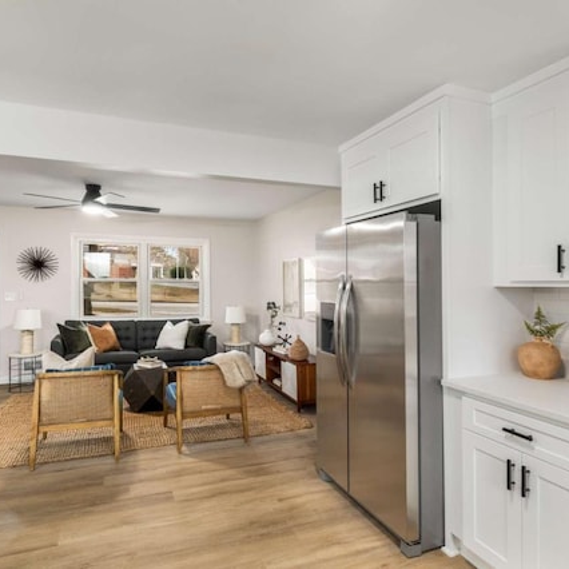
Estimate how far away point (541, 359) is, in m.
2.24
